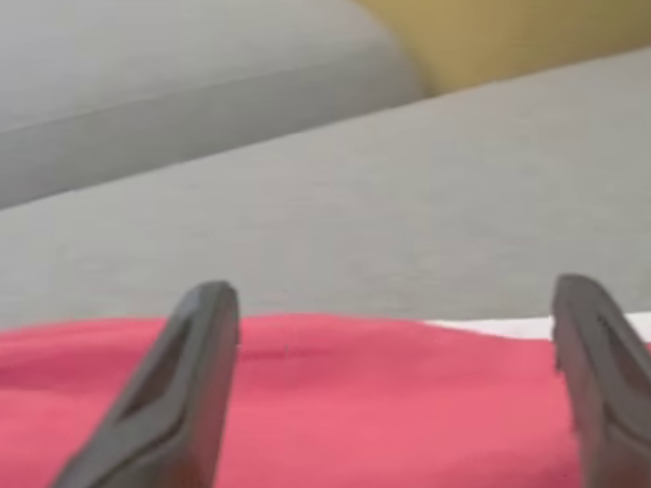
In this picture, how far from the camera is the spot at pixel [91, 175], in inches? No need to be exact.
19 inches
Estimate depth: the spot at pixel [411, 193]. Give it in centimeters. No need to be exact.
32 centimeters
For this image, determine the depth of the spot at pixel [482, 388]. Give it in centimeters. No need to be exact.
18 centimeters
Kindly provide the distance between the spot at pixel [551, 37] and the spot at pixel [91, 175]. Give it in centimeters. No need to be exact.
35 centimeters
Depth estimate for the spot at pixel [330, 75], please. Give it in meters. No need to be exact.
0.57 meters
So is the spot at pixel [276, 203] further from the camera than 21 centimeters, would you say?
yes
